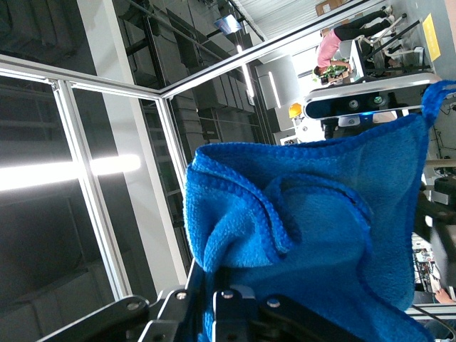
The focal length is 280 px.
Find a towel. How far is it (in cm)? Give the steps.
Pixel: (308, 222)
Edges: (186, 191), (413, 211)
Size in pixels = √((413 - 186)² + (211 - 191)²) = 228 px
Physical size ≈ 11.5 cm
Distance = focal length × physical size / size in pixels = 280 × 11.5 / 228 = 14.1 cm
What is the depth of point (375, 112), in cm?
22.8
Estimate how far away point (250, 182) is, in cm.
12.2
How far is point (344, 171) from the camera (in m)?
0.129
